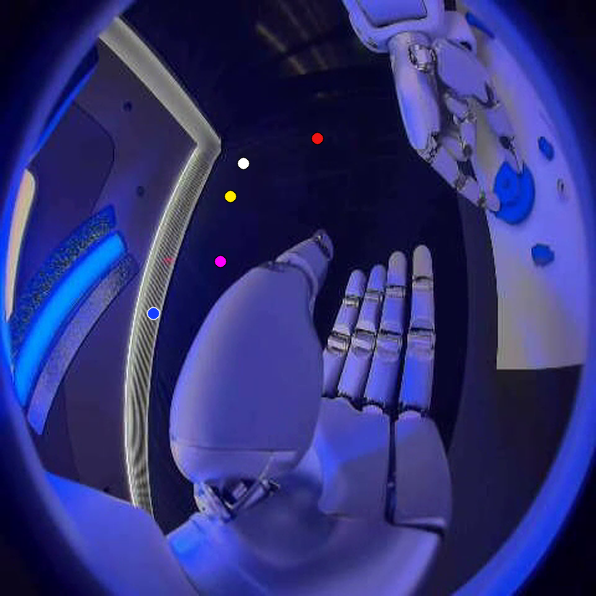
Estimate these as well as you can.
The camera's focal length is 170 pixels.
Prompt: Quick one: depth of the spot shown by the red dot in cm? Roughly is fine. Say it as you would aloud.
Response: ninety-four centimetres

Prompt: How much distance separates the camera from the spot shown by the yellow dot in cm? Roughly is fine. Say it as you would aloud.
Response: one hundred fifteen centimetres

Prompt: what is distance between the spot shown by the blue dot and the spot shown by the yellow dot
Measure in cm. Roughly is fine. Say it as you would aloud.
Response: one hundred six centimetres

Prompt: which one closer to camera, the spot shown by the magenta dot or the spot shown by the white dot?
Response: the spot shown by the magenta dot

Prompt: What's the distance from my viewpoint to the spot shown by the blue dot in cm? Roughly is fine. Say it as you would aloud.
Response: one hundred fifteen centimetres

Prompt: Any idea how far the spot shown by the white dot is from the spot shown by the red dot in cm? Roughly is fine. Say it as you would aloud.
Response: sixty-four centimetres

